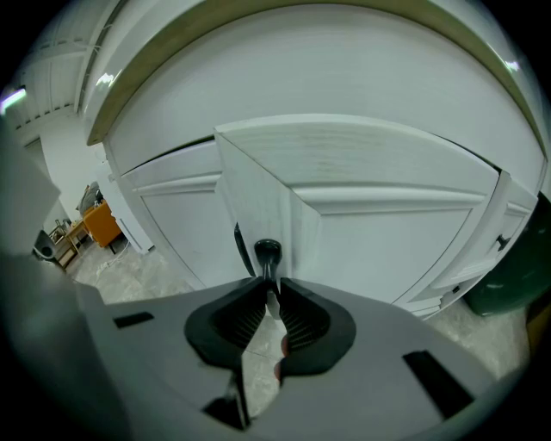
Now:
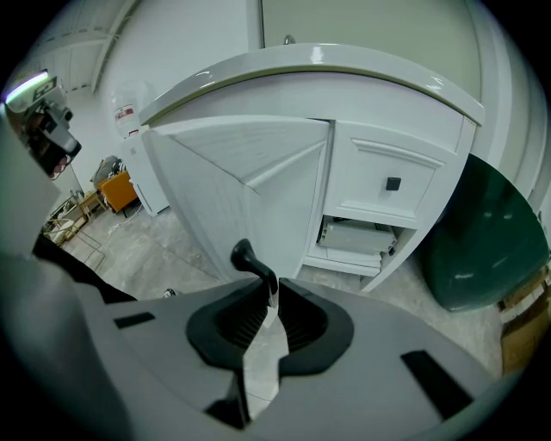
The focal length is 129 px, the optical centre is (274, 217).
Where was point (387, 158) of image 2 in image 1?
out of view
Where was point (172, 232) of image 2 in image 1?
[168, 278]
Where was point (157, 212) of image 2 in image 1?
[148, 249]
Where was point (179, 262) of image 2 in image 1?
hidden
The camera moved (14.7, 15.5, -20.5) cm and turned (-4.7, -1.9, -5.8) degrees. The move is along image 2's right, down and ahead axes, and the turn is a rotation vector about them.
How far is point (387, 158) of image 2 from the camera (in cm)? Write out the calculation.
Match in image 1: out of view, so can't triangulate
Estimated depth ≈ 19.6 cm
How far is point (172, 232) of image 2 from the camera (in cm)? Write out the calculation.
Match in image 1: (168, 278)
Lens distortion: too large to triangulate
Estimated depth ≈ 93.0 cm
